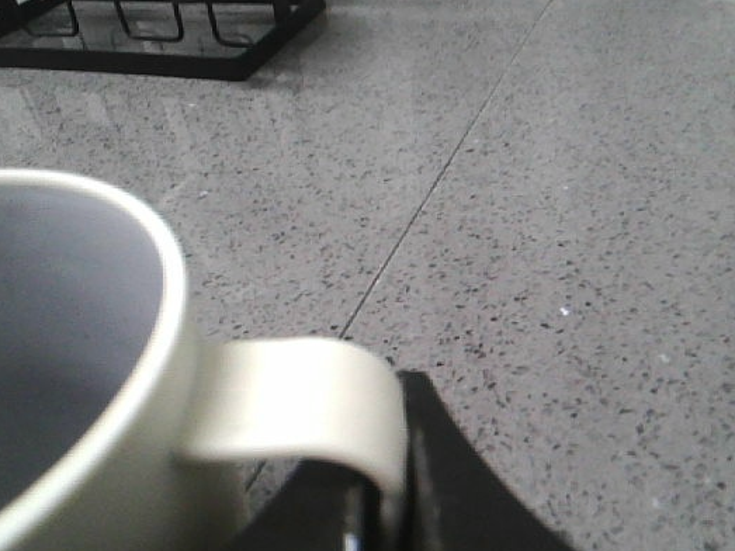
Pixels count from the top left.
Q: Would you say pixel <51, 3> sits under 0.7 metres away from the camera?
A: yes
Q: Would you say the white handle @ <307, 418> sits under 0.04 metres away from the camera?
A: no
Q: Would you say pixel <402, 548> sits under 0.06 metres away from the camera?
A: no
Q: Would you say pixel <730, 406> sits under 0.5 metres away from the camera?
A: yes
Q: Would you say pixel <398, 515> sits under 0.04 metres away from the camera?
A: no
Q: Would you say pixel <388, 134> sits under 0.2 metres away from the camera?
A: no
